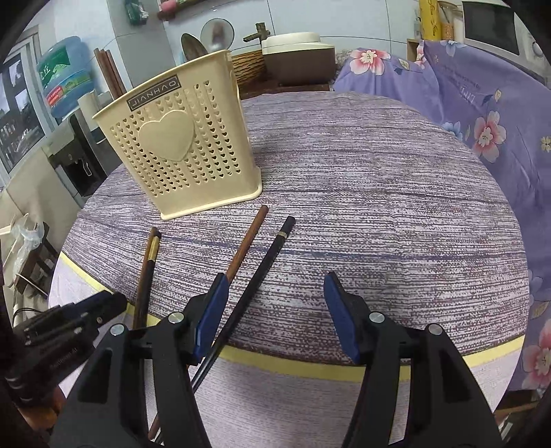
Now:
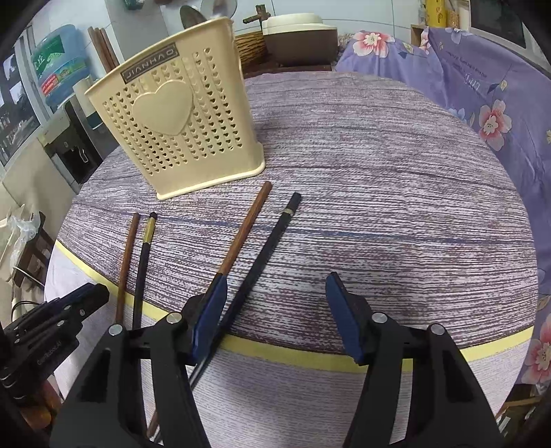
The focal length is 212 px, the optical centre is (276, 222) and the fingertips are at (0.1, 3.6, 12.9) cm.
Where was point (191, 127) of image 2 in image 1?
[193, 154]
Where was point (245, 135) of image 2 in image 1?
[243, 161]
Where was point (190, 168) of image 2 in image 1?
[192, 191]
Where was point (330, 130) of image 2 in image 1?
[325, 153]
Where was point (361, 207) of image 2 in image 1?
[350, 229]
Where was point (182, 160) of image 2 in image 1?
[184, 183]
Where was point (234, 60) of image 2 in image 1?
[232, 92]
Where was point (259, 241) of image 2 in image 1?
[256, 261]
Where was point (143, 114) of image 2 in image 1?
[148, 141]
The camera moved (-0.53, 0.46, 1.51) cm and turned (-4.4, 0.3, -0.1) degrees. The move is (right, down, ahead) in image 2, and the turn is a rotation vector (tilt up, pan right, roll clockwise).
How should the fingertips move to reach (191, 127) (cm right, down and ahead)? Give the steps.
Same point in image 1: (193, 154)
Lens distortion: too large to triangulate
Estimated depth ≈ 16.1 cm
Right of the camera ≈ -7.4 cm
Down from the camera ≈ -8.2 cm
Offset = (right, down, depth) - fingertips = (-7.4, -8.2, 16.1) - (0.1, 3.6, 12.9) = (-7.5, -11.8, 3.2) cm
Between the fingers? no
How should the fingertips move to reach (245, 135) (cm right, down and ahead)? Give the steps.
Same point in image 1: (243, 161)
Lens distortion: small
Corrected for the turn = (243, 161) rotated by (4.4, -0.3, 0.1) degrees = (241, 143)
Parallax in y = 143 - 135 = 8 px, too small to triangulate
Estimated depth ≈ 17.9 cm
Right of the camera ≈ -2.8 cm
Down from the camera ≈ -7.9 cm
Offset = (right, down, depth) - fingertips = (-2.8, -7.9, 17.9) - (0.1, 3.6, 12.9) = (-2.9, -11.5, 5.0) cm
Between the fingers? no
